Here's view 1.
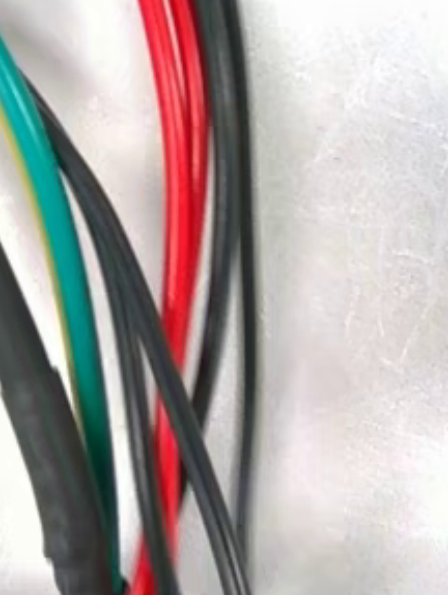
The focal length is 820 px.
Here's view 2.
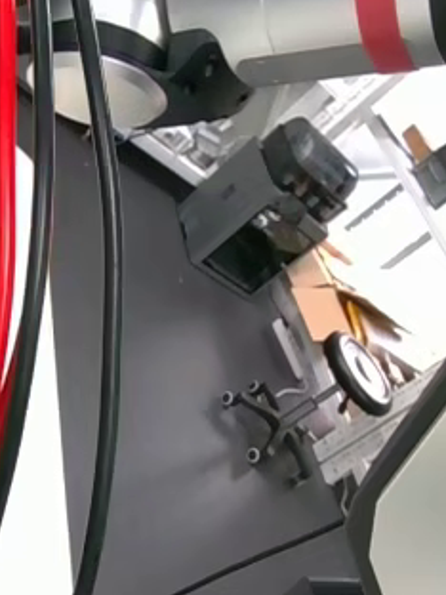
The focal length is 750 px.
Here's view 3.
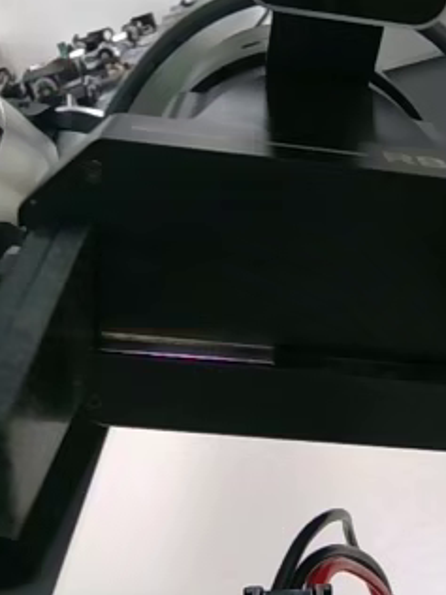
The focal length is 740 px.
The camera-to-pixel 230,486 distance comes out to 0.800 m.
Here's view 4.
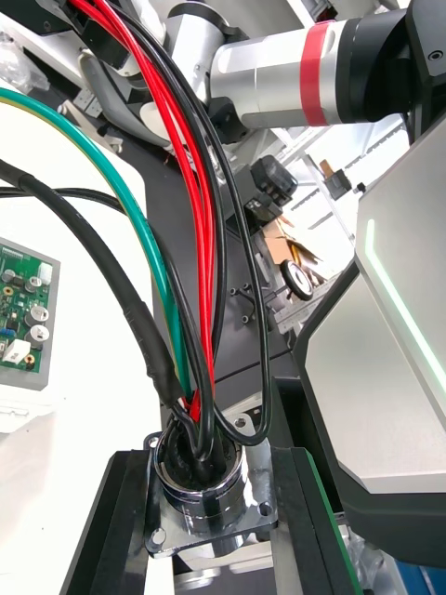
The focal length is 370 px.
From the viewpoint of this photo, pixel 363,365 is 0.253 m away.
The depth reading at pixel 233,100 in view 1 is 0.086 m.
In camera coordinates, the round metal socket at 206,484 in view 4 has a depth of 0.095 m.
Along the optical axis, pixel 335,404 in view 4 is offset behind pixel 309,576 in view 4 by 0.196 m.
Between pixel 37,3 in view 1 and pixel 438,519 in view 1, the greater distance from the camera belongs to pixel 438,519 in view 1.
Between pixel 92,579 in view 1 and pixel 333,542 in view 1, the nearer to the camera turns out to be pixel 92,579 in view 1.
